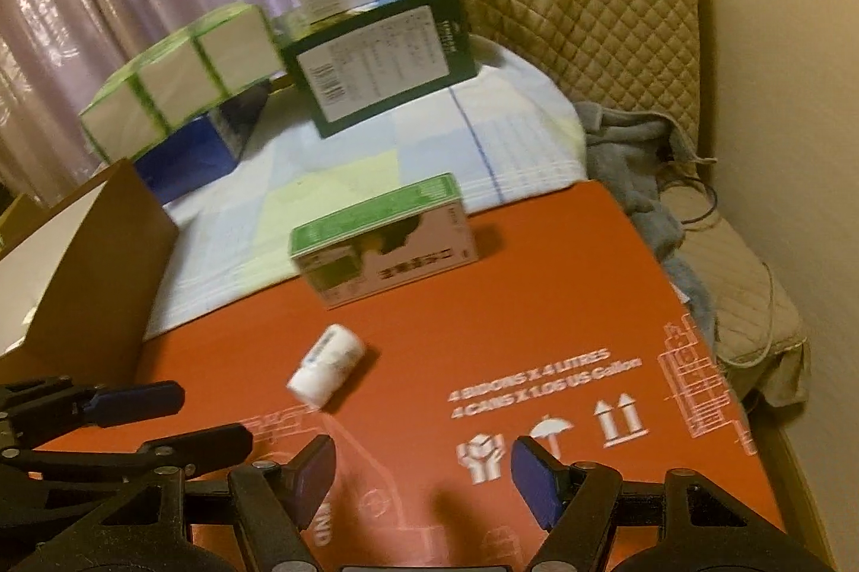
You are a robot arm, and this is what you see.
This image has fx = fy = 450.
(1) length the small white tube please
(in cm) No need to be exact. Just the number.
Solution: 5
(2) What does the small green box at x=406, y=234 measure across? (in cm) No need to be exact. Just the number.
Solution: 6
(3) How wide is the small white tube where the fingers would close on it? (in cm) No need to be exact. Just the number.
Solution: 3
(4) Could you tell me how long the small green box at x=406, y=234 is in the real world? (in cm) No need to be exact. Just the number.
Solution: 11
